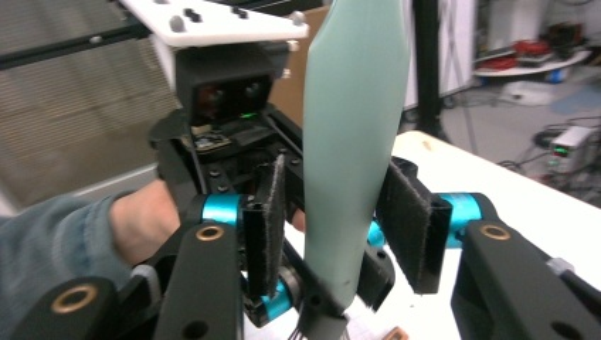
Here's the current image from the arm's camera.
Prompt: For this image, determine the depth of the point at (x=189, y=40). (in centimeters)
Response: It's 11.5 cm away.

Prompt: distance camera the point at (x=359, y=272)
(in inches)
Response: It's 4.8 in away.

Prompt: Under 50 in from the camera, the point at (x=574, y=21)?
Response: Nope.

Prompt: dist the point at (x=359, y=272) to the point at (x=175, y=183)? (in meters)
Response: Straight line: 0.088 m.

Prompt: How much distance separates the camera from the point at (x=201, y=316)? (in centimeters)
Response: 4.4 cm from the camera.

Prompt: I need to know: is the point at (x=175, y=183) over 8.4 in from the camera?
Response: Nope.

